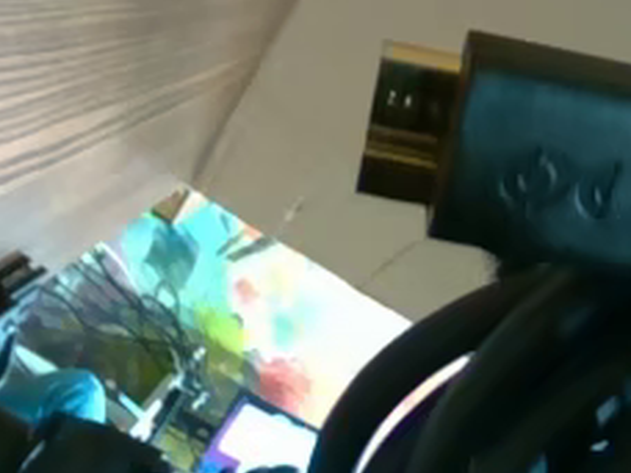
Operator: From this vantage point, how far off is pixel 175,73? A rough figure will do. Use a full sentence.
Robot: Pixel 175,73 sits 69 centimetres from the camera.
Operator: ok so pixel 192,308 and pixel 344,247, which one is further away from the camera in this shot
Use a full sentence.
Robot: Depth comparison of pixel 192,308 and pixel 344,247: the farther is pixel 192,308.
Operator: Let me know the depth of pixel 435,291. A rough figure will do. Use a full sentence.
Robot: Looking through the camera, pixel 435,291 is about 98 centimetres away.
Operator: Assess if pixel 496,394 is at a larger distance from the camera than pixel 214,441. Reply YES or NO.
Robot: NO
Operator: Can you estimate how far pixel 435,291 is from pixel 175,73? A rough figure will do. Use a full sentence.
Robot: The Euclidean distance from pixel 175,73 to pixel 435,291 measures 42 centimetres.
